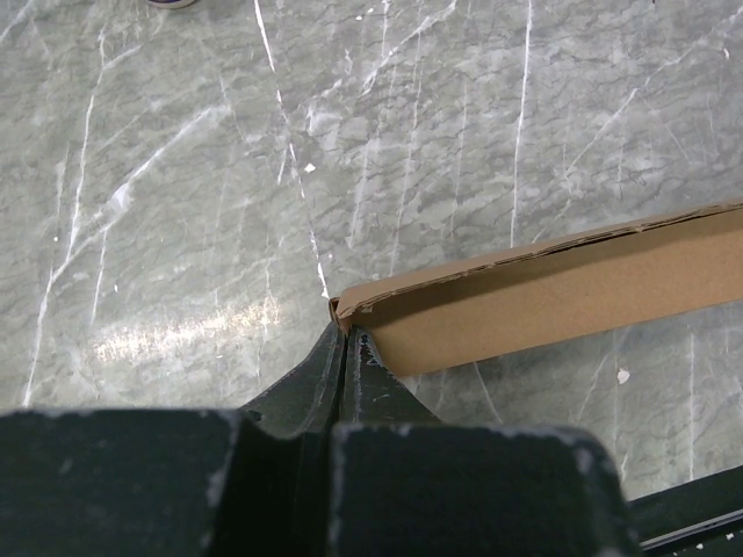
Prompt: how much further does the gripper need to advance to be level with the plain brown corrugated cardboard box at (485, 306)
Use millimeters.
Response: Approx. 7 millimeters.

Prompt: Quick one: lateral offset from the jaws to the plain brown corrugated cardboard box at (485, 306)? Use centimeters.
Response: 4.4 centimeters to the right.

